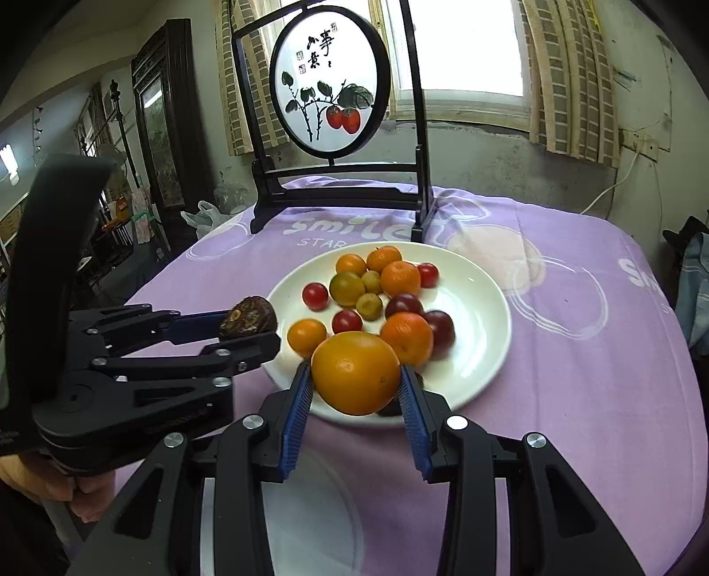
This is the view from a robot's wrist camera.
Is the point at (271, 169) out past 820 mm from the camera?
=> no
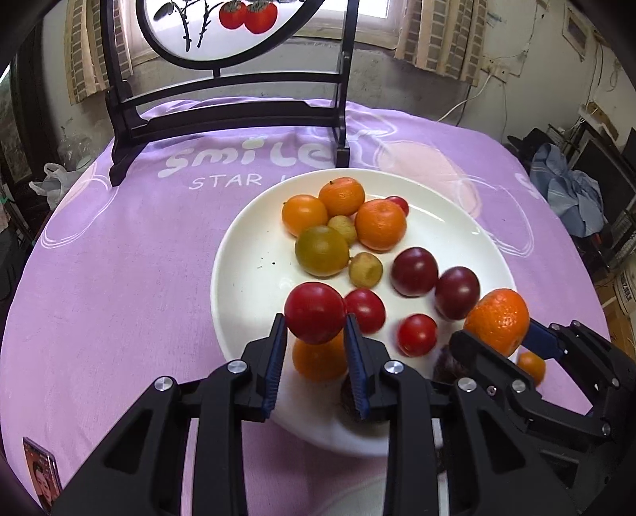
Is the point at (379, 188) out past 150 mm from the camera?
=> yes
